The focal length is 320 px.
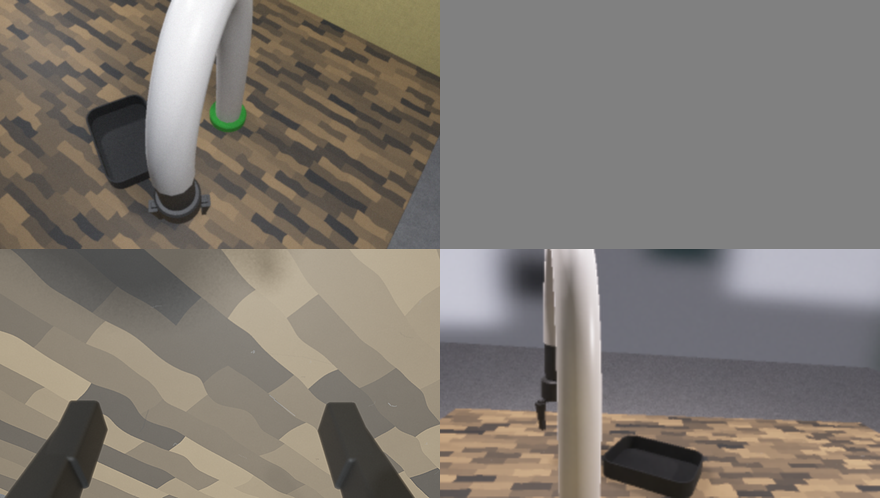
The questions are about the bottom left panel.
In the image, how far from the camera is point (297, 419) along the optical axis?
220 millimetres

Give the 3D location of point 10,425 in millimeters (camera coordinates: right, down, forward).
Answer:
(-142, 35, 218)

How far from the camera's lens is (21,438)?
22.7 centimetres

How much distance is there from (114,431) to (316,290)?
0.528 feet

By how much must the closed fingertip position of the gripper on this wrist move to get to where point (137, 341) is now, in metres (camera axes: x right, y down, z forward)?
(-0.043, -0.032, 0.072)

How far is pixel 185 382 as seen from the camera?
0.20m

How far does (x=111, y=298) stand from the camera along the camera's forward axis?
0.16 m

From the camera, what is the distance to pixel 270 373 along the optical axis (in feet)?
0.63

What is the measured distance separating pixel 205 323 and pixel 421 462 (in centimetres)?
21.2

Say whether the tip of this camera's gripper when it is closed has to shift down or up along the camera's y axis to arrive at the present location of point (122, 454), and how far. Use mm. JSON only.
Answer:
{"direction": "down", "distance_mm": 47}

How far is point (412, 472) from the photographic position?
0.26 metres

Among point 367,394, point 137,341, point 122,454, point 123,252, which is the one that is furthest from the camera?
point 122,454

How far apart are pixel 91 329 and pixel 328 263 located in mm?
125

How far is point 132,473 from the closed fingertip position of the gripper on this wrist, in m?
0.18

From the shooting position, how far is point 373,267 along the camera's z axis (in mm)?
152

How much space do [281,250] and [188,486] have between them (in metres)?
0.20

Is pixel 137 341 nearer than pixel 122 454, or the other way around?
pixel 137 341

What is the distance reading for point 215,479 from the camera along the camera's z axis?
26.5 centimetres

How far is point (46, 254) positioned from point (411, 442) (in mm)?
262

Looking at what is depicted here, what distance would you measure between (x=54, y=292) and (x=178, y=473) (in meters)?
0.17

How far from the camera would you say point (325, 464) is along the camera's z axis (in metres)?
0.25

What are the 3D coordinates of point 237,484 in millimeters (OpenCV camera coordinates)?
(15, 94, 271)

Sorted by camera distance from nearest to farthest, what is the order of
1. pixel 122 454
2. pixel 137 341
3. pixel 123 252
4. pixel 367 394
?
pixel 123 252
pixel 137 341
pixel 367 394
pixel 122 454

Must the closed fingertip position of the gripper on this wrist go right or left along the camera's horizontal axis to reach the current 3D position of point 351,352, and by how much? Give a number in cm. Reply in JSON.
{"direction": "right", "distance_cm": 7.8}

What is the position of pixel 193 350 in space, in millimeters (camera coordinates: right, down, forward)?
(-15, -13, 181)

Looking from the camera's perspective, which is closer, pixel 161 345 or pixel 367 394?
pixel 161 345
